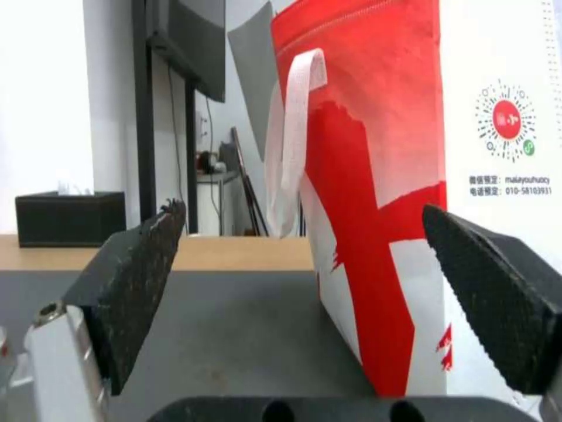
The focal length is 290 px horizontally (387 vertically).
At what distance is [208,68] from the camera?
50.24 inches

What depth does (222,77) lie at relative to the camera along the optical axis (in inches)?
62.49

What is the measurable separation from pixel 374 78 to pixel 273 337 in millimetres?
268

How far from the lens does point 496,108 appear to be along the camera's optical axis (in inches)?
8.01

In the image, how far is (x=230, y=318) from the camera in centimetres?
41.4

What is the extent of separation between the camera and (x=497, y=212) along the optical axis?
204mm

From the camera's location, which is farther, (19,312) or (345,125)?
(19,312)

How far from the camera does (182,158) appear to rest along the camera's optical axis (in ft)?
4.587

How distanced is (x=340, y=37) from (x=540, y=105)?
0.152m

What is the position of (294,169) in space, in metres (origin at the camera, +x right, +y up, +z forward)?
(0.012, 0.028, 0.261)

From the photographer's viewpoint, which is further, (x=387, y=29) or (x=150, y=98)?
(x=150, y=98)

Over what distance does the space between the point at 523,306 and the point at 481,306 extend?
17mm

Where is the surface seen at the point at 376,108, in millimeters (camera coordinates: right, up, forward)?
(73, 58, 220)

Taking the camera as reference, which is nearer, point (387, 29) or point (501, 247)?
point (501, 247)

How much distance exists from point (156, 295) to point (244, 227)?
297.2 cm

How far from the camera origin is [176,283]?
0.517 meters

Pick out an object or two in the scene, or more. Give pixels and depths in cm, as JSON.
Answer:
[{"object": "takeout bag", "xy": [374, 146], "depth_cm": 22.2}]

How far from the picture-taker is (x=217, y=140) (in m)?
2.958
